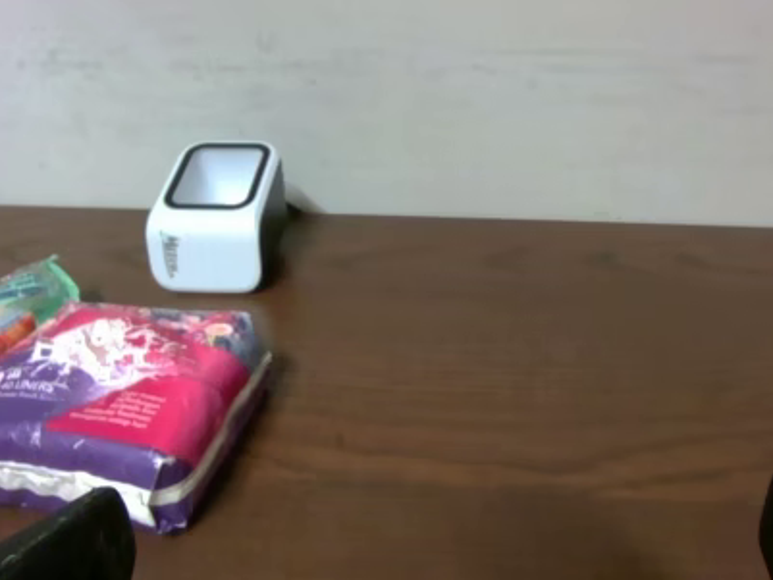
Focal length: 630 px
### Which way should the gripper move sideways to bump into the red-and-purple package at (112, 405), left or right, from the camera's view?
left

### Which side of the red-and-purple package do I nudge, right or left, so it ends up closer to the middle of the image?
left

